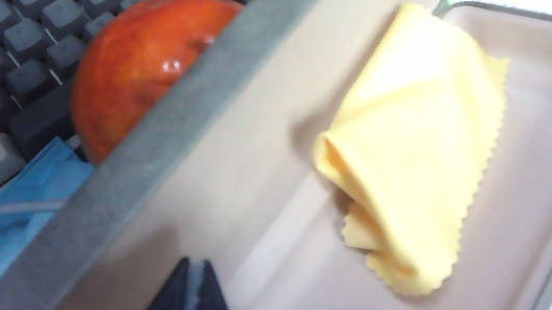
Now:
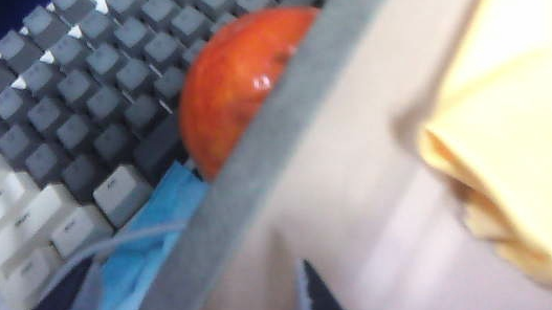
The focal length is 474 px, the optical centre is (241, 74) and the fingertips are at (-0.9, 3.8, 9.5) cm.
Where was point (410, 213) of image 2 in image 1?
[291, 216]
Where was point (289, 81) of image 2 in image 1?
[206, 66]
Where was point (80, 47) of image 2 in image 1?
out of view
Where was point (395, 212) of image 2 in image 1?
[280, 214]
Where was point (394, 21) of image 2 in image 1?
[318, 28]
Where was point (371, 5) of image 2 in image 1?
[300, 6]
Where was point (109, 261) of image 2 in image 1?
out of view
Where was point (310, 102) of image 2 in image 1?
[224, 90]
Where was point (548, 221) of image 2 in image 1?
[418, 238]
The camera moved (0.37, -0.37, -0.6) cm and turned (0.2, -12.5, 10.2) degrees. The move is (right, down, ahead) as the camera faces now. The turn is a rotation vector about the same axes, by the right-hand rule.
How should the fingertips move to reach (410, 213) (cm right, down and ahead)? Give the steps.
Same point in image 1: (291, 216)
Lens distortion: small, but the shift is too small to rely on once the turn is undone
Depth by eye ≈ 14.4 cm
Right of the camera = (x - centre x) * depth / focal length = (410 - 241) * 14.4 / 474 = 5.1 cm
Down from the camera = (y - centre y) * depth / focal length = (213 - 74) * 14.4 / 474 = 4.2 cm
From the fingertips = (right, down, depth) - fingertips = (5.1, 4.2, 14.4) - (-0.9, 3.8, 9.5) = (6.0, 0.4, 4.9) cm
Between the fingers? no
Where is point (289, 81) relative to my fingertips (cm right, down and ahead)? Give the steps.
Same point in image 1: (206, 66)
Lens distortion: small
Corrected for the turn = (206, 66) rotated by (-0.2, 12.5, -10.2) degrees = (309, 65)
Disparity in x = 309 - 289 = 20 px
Pixels from centre = 309 - 241 = 68 px
Depth = (focal length * move right - pixels from centre * move ahead) / disparity = (474 * 0.37 - 68 * (-0.6)) / 20 = (175.38 - (-40.8)) / 20 = 216.18 / 20 = 10.8 cm
Right of the camera = (x - centre x) * depth / focal length = (289 - 241) * 10.8 / 474 = 1.1 cm
Down from the camera = (y - centre y) * depth / focal length = (81 - 74) * 10.8 / 474 = 0.2 cm
From the fingertips = (right, down, depth) - fingertips = (1.1, 0.2, 10.8) - (-0.9, 3.8, 9.5) = (2.0, -3.6, 1.3) cm
Between the fingers? no
